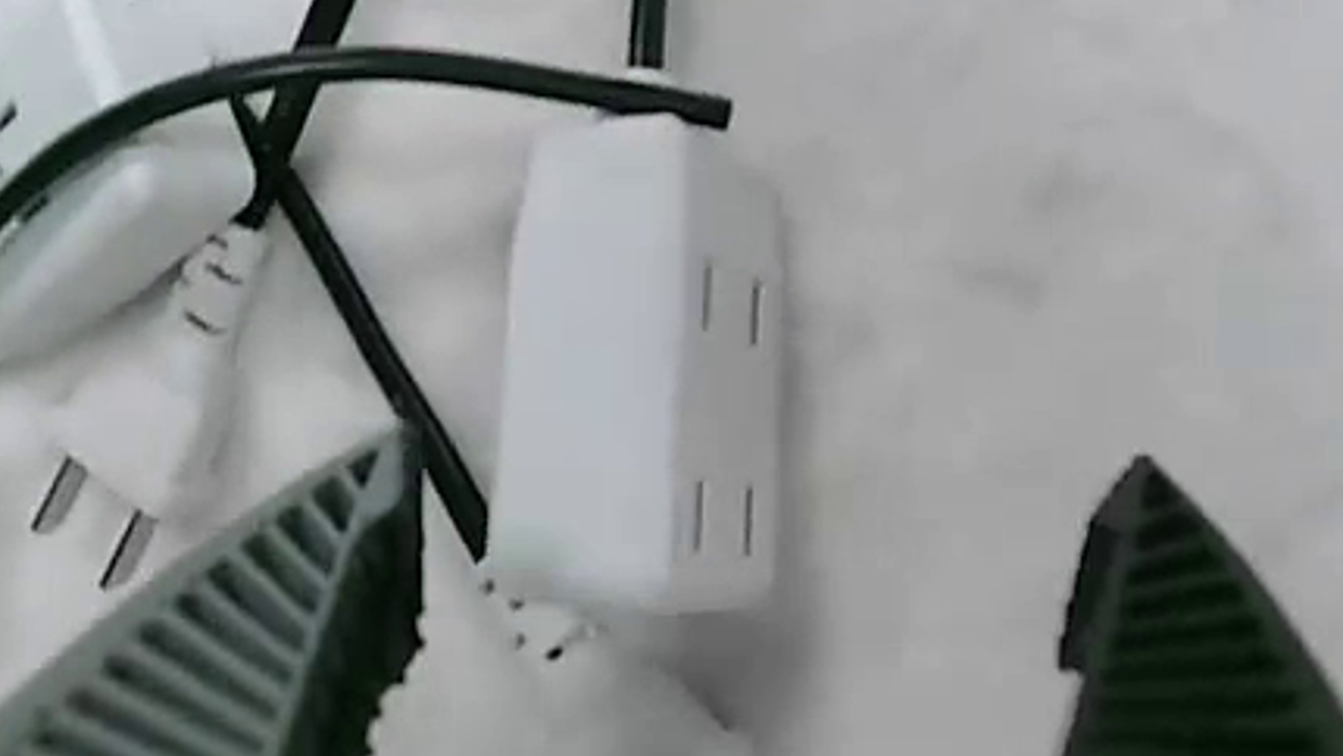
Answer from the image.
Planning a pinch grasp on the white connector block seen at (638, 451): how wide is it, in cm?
Around 3.3 centimetres.
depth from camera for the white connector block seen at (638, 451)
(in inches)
Around 6.0 inches.
